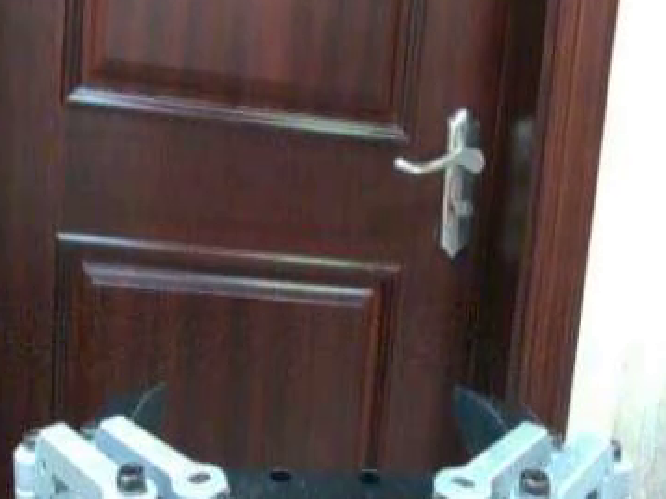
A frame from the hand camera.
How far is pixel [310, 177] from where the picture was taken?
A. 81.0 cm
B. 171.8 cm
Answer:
A
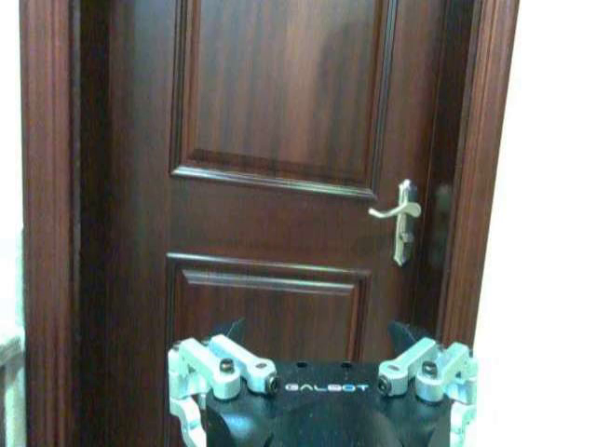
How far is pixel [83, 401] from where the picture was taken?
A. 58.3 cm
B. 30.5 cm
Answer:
A
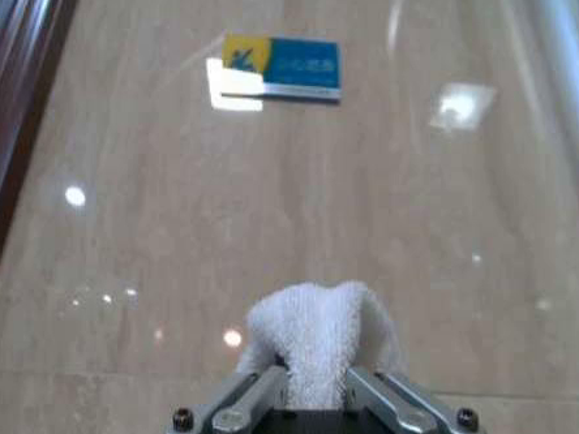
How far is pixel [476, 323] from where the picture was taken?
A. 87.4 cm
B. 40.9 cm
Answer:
B
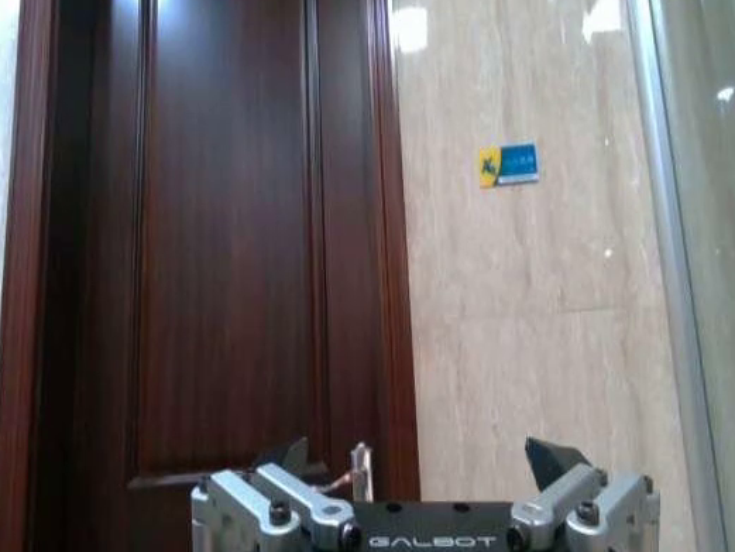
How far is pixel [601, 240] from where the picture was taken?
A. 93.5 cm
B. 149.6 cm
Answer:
A
